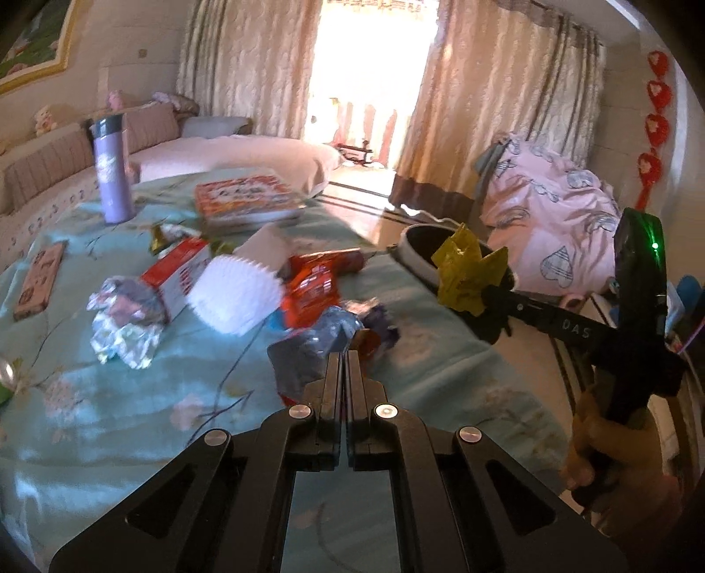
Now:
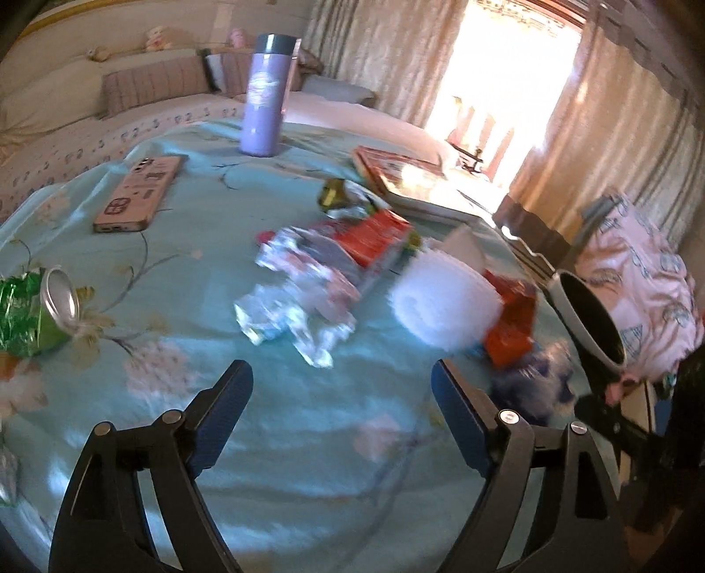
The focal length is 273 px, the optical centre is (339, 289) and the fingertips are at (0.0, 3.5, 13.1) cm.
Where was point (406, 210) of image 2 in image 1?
[231, 228]
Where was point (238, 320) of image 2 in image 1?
[95, 351]
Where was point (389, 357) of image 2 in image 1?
[196, 351]
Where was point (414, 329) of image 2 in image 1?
[215, 325]
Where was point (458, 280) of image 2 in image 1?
[232, 274]
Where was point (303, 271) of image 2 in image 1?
[103, 304]
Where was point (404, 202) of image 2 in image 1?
[223, 223]
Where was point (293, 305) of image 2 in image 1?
[115, 330]
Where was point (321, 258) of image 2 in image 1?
[125, 293]
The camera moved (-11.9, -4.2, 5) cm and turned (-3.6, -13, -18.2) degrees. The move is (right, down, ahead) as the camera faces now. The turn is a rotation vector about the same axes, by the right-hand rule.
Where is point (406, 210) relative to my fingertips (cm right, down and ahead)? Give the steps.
Same point in image 1: (231, 228)
Lens distortion: too large to triangulate
Estimated depth ≈ 32.1 cm
Right of the camera ≈ 8.4 cm
Down from the camera ≈ -9.8 cm
Offset = (right, down, depth) − fingertips = (8.4, -9.8, 32.1) − (0.0, 3.5, 13.1) = (8.4, -13.3, 19.0) cm
Would the fingertips close on that exact spot? no
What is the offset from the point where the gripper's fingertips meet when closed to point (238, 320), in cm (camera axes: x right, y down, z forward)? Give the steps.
Same point in image 1: (95, 351)
Lens distortion: too large to triangulate
Estimated depth ≈ 16.8 cm
Right of the camera ≈ -6.6 cm
Down from the camera ≈ 2.0 cm
Offset = (right, down, depth) − fingertips = (-6.6, 2.0, 16.8) − (0.0, 3.5, 13.1) = (-6.6, -1.5, 3.7) cm
Would the fingertips close on that exact spot? no
